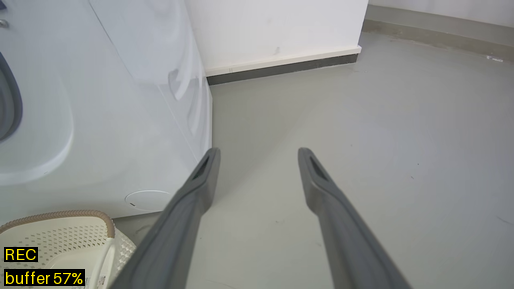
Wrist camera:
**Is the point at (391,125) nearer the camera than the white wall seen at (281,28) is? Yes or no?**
yes

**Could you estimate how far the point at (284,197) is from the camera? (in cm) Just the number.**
52.8

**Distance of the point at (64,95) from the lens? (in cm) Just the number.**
23.9

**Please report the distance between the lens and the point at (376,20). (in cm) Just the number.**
106.9

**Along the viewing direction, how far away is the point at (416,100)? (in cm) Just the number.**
72.1

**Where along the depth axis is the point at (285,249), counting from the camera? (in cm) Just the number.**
44.6

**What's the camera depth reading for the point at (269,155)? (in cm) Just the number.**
62.5

